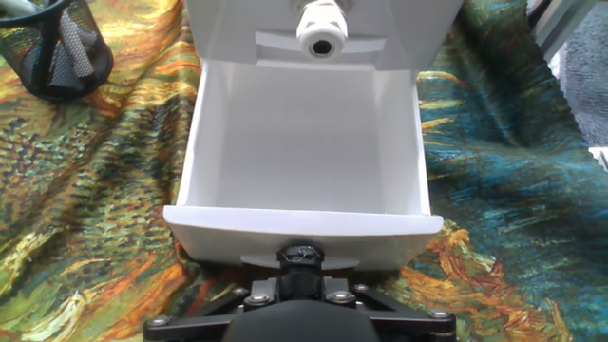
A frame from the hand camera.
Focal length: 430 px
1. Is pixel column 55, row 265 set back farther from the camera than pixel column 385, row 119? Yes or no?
no
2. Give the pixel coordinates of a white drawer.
column 304, row 142
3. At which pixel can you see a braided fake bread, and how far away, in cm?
I can't see the braided fake bread here.
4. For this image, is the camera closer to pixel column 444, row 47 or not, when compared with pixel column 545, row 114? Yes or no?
no
